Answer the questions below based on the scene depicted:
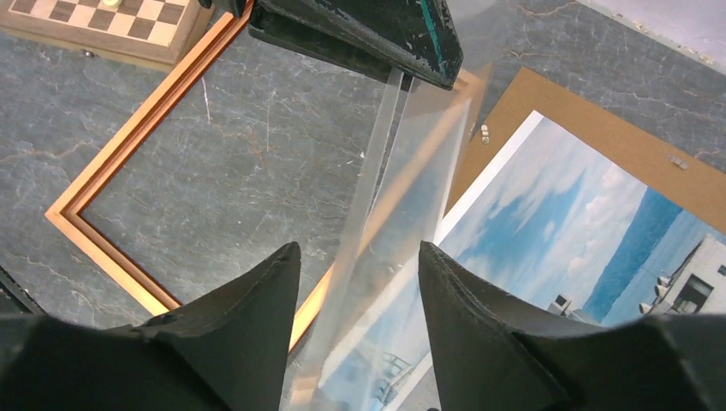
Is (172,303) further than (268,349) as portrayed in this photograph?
Yes

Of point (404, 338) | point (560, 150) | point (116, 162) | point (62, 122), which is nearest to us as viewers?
point (404, 338)

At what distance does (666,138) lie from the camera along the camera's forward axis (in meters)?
0.42

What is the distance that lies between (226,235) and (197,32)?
276mm

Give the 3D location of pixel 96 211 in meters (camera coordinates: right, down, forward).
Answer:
(-0.326, 0.005, 0.451)

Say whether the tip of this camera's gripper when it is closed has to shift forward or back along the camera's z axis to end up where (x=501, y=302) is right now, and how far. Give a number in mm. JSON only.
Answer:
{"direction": "back", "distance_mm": 65}

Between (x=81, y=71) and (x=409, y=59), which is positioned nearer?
(x=409, y=59)

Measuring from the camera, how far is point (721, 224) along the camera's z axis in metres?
0.39

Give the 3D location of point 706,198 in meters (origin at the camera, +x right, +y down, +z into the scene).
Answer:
(0.374, -0.010, 0.397)

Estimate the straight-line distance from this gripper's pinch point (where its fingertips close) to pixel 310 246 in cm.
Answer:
27.8

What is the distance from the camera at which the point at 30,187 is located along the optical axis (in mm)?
467

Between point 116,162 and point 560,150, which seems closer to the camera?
point 560,150

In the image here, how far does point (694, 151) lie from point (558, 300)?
0.771 ft

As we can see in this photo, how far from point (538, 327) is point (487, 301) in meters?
0.02

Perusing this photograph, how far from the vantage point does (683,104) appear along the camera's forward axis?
0.43m

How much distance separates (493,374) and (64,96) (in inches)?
24.85

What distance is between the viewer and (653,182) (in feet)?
1.33

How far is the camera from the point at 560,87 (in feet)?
1.45

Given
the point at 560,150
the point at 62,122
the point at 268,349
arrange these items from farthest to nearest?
the point at 62,122, the point at 560,150, the point at 268,349

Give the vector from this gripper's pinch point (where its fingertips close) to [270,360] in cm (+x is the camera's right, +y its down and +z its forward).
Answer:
(-2.6, 2.9, -3.8)

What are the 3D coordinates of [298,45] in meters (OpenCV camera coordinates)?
(-0.027, -0.068, 0.156)

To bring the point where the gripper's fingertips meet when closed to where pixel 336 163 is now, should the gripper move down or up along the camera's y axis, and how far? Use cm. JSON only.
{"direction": "up", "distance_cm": 7.0}

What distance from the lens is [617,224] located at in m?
0.40

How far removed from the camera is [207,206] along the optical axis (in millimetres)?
442

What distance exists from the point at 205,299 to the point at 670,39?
0.59 meters

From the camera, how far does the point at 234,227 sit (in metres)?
0.43

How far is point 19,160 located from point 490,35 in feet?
2.07
